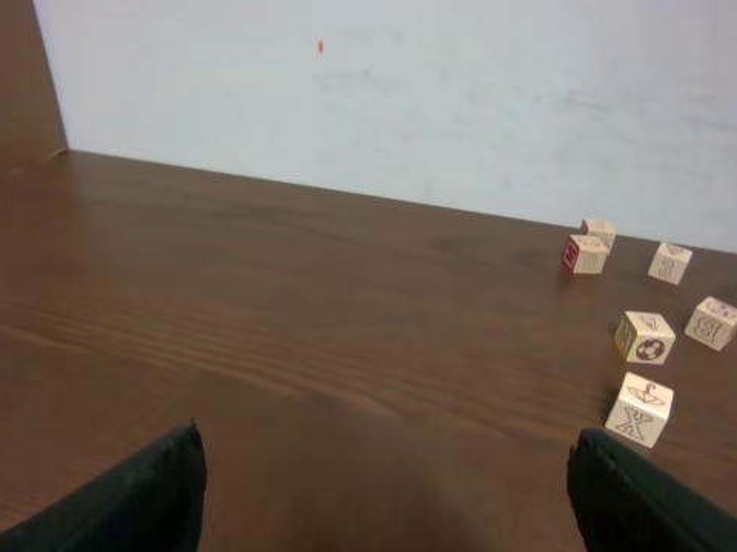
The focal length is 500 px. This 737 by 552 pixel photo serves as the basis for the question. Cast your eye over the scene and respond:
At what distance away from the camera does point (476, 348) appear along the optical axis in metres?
0.39

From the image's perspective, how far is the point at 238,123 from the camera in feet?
2.02

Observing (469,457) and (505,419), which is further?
(505,419)

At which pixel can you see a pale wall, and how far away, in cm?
[510, 92], 52.6 cm

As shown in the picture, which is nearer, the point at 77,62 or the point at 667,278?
the point at 667,278

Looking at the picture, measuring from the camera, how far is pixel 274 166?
2.080ft

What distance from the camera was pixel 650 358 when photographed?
375 millimetres

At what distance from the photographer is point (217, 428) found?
30.6 cm

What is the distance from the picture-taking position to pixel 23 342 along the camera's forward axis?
36.1cm

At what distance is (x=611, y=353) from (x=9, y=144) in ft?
2.26

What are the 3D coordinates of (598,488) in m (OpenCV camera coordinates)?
(0.039, 0.036, 0.082)

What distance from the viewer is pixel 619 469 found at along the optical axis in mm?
75

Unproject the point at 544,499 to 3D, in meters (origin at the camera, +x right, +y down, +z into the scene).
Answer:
(0.099, 0.126, 0.275)

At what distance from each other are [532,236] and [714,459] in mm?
302

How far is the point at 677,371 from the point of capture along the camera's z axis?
375 millimetres

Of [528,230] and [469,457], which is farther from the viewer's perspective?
[528,230]

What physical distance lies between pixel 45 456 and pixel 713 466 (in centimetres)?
39.7

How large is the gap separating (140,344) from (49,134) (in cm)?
43.8
